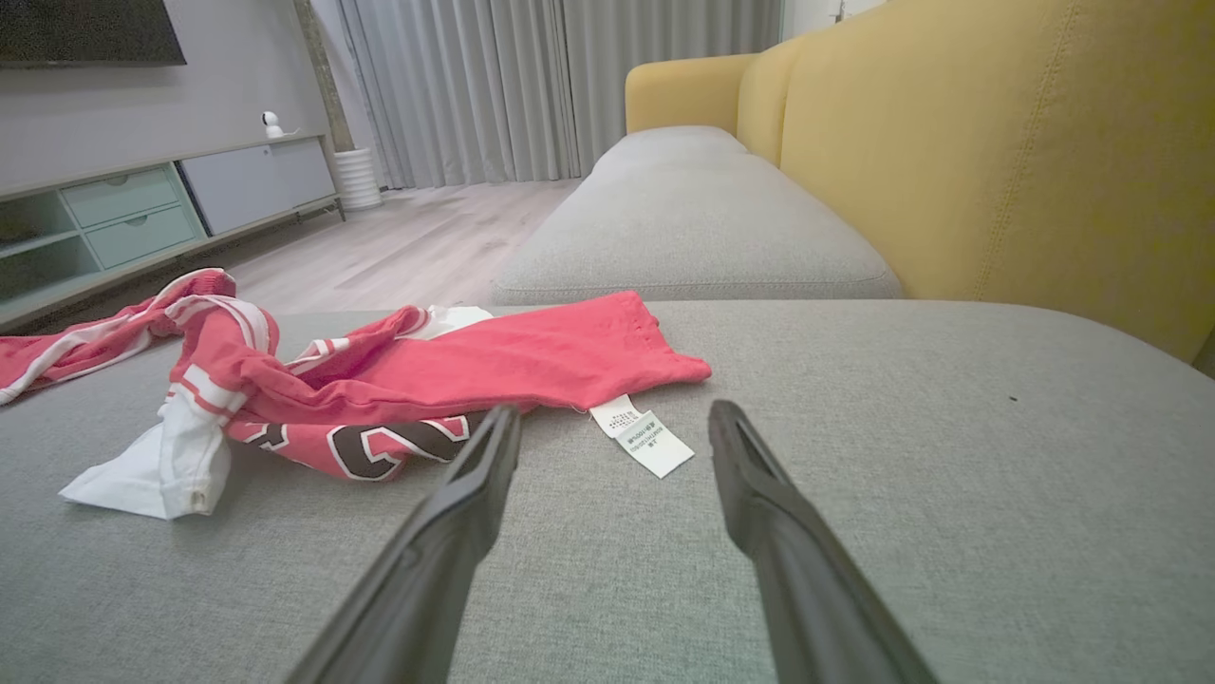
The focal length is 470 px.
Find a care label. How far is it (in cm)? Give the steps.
Location: (647, 440)
Edge pixels: (631, 424), (676, 467)
Apparent size = √((676 − 631)² + (467 − 424)²) = 62 px
Physical size ≈ 3.3 cm
Distance from the camera = focal length × physical size / apparent size = 470 × 3.3 / 62 = 25.0 cm
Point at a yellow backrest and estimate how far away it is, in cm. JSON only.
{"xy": [998, 136], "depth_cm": 46.1}
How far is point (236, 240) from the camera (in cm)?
252.4
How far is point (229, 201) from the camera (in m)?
2.066
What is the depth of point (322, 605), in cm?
18.5
